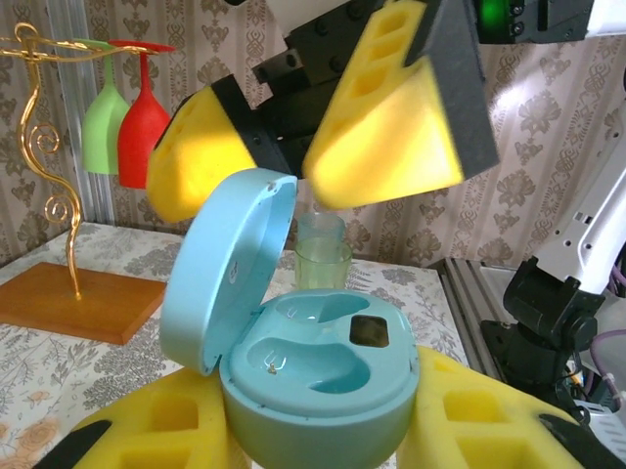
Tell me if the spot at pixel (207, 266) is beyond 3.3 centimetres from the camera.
yes
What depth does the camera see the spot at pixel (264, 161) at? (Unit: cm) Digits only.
19.5
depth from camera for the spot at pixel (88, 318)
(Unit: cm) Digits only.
48.1
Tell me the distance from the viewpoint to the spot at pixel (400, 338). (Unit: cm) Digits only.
7.9
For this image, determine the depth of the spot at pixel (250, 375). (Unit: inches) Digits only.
2.6
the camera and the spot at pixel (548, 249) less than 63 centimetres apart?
yes
